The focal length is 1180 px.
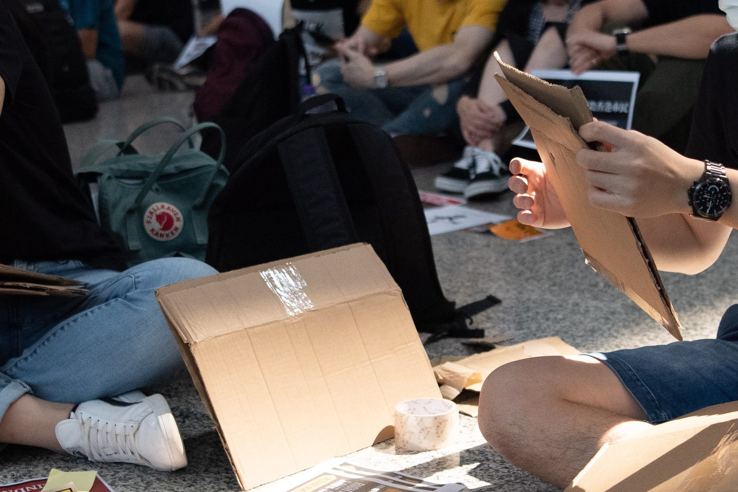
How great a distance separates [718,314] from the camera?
262 cm

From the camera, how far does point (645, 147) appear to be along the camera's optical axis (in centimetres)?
124

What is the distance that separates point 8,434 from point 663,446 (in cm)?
107

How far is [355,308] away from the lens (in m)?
2.03

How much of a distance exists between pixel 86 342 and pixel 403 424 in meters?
0.54

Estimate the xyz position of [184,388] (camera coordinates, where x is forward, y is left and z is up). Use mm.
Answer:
(2323, 364, -280)

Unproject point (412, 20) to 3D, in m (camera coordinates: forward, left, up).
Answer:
(4.34, -0.16, 0.84)

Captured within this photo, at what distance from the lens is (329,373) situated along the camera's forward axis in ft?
6.45

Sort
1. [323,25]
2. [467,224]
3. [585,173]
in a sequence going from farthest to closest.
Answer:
[323,25] > [467,224] > [585,173]

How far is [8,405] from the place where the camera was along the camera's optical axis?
190 cm

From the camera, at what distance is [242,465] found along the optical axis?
1802 mm

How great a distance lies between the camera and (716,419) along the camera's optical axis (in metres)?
1.44

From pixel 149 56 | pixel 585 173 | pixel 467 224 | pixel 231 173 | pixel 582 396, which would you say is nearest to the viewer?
pixel 585 173

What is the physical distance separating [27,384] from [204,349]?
372mm

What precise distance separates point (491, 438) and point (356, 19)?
3.67 m

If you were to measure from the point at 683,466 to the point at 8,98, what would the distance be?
126 cm

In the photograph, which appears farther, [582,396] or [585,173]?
[582,396]

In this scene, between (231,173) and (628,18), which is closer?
(231,173)

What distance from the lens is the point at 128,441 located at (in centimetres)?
187

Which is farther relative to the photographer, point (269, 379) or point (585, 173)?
point (269, 379)

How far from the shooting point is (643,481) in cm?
136

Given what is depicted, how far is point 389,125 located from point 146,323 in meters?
2.47

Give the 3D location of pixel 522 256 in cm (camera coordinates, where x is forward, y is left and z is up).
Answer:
(316, -41, -3)
